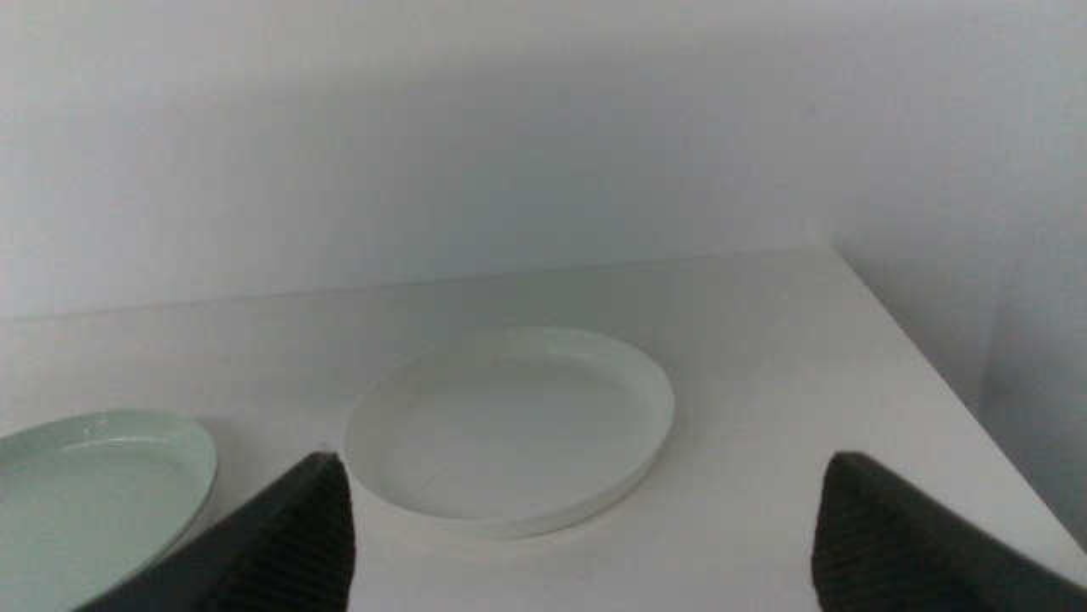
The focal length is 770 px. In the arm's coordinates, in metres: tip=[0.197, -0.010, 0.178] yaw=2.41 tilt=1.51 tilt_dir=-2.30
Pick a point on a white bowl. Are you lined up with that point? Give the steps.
White bowl: pixel (510, 425)
Where the gripper would land, going straight down: below the picture
Error right in the picture ≈ -0.043 m
Error up in the picture ≈ 0.288 m
Picture right, in the arm's axes = (cos(yaw), sin(yaw)) = (cos(2.41), sin(2.41)) = (-0.744, 0.668)
Picture up, in the arm's axes = (-sin(yaw), cos(yaw)) = (-0.668, -0.744)
Move = error right · picture right + error up · picture up = -0.043 · (-0.744, 0.668) + 0.288 · (-0.668, -0.744) = (-0.160, -0.243) m
New position = tip + move = (0.197, -0.010) + (-0.160, -0.243) = (0.037, -0.253) m
Length of the move = √((-0.160)² + (-0.243)²) = 0.291 m
Lined up (within 0.02 m)? 0.291 ≥ 0.02, so no
